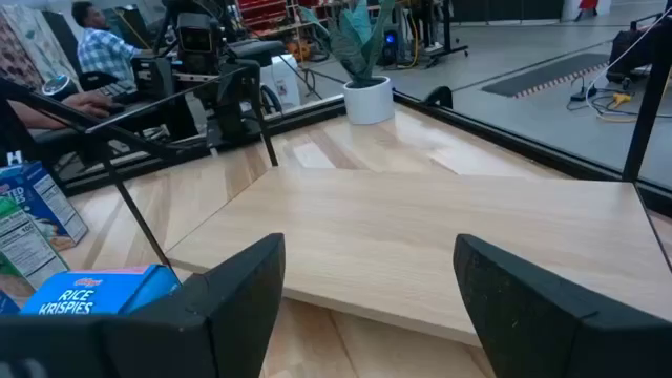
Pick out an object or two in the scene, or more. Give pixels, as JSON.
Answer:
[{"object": "person", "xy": [100, 53]}]

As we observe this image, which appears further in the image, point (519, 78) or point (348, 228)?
point (519, 78)

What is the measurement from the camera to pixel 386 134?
0.59 m

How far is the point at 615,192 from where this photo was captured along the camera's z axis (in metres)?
0.27

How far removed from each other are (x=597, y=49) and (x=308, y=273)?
13.108 feet

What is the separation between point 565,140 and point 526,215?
2.04 meters

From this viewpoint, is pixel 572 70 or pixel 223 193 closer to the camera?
pixel 223 193

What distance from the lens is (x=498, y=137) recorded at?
49.0cm

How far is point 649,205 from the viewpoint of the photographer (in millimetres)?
326

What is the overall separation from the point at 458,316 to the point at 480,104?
2.72 meters

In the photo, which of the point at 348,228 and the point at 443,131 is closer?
the point at 348,228

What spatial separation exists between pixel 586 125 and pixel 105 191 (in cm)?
244.9

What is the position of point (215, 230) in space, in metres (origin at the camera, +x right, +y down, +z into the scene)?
(-0.119, 0.039, 0.329)

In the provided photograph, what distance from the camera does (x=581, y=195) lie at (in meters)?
0.28

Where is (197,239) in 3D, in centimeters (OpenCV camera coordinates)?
(-13.3, 4.7, 31.9)

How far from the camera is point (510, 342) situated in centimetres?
7.7

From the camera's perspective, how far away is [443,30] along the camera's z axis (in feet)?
11.79

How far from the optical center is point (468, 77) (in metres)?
3.01
